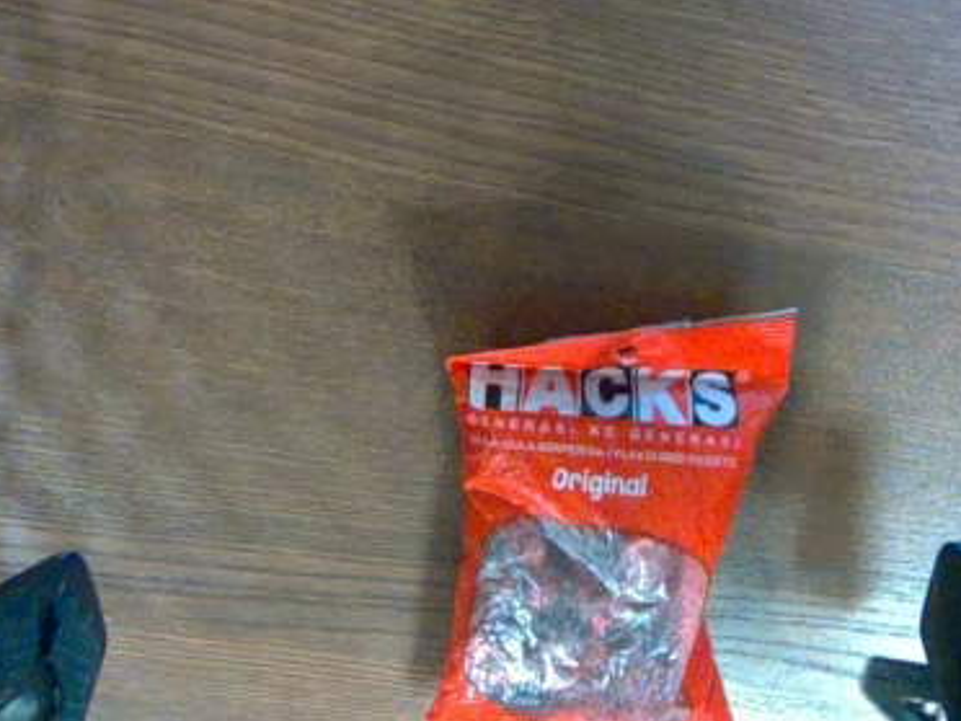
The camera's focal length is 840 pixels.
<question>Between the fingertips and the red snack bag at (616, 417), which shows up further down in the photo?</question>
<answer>The fingertips.</answer>
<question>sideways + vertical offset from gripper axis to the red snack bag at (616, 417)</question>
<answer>31 mm right and 82 mm down.</answer>
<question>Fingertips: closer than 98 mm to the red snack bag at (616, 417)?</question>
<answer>Nope.</answer>
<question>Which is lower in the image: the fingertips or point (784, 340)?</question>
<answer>The fingertips.</answer>
